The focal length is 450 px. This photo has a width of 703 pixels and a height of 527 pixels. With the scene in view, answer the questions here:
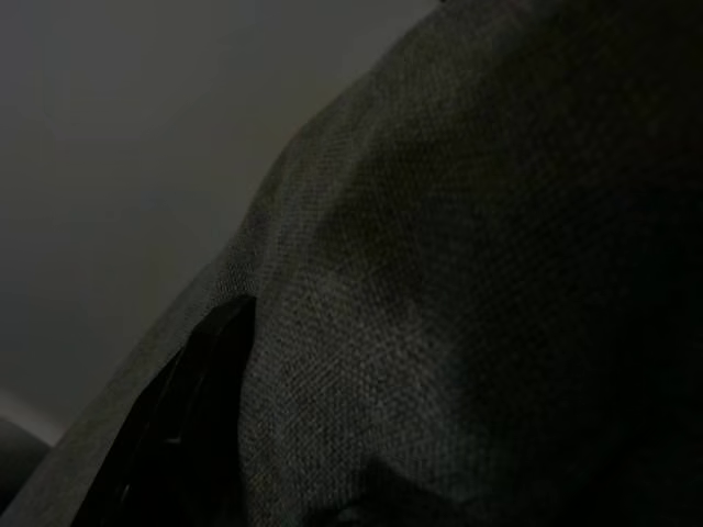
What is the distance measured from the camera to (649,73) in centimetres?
6.5

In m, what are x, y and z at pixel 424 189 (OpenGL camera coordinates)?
(0.010, 0.010, -0.063)

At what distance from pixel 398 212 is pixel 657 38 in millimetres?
47

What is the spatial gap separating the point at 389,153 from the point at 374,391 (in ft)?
0.11

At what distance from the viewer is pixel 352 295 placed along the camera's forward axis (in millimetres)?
64

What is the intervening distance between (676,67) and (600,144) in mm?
16

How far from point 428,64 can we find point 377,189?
0.92 inches

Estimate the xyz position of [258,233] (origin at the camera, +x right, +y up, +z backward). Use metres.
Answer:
(-0.023, 0.007, -0.107)

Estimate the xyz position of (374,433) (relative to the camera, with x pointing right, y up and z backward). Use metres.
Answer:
(0.003, -0.024, -0.062)

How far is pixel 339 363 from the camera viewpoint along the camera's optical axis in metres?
0.07

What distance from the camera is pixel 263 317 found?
84 millimetres

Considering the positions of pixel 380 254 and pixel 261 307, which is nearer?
pixel 380 254

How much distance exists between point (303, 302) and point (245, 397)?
27mm

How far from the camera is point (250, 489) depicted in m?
0.08

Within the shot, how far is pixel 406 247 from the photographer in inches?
2.45

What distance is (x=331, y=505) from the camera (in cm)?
6.5

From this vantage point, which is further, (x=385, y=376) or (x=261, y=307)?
(x=261, y=307)

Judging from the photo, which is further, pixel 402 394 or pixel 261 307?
pixel 261 307

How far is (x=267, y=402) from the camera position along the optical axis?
0.256ft

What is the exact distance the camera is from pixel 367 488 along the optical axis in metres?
0.07

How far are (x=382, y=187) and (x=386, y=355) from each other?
0.078 ft
